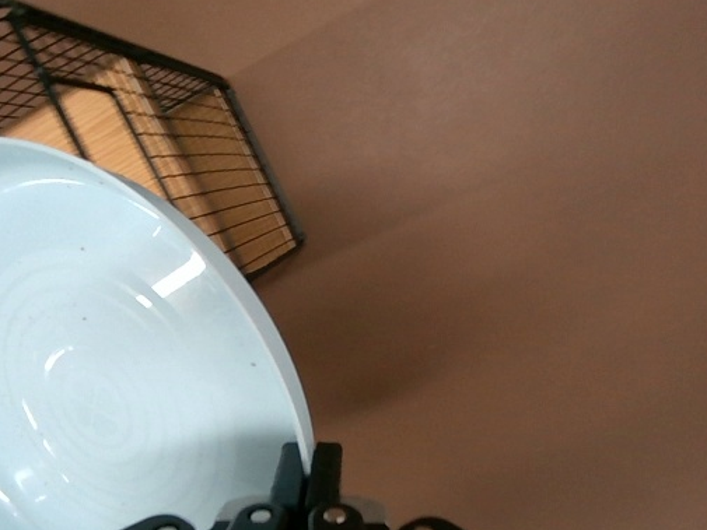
Relative to the camera, is the spot at (479, 327) nearer than the plate at pixel (67, 361)? Answer: No
camera to the spot at (632, 176) distance pls
Tell me briefly. Answer: It's roughly 0.436 m from the lens.
The plate at pixel (67, 361) and the spot at (429, 423): distance? Tell me briefly. Answer: ~0.382 m
does the spot at (479, 513) exceed 0.3 m in distance from the camera Answer: Yes
Can you see whether the spot at (294, 459) or the spot at (429, 423) is farther from the camera? Tell me briefly. Answer: The spot at (429, 423), it's more distant.
What distance separates the spot at (72, 90) from the camera? Tell me briefly. Answer: 0.313 m or so.
how far away is the spot at (483, 425) from the camera in this shot
Tell me briefly. Answer: Maybe 0.497 m.
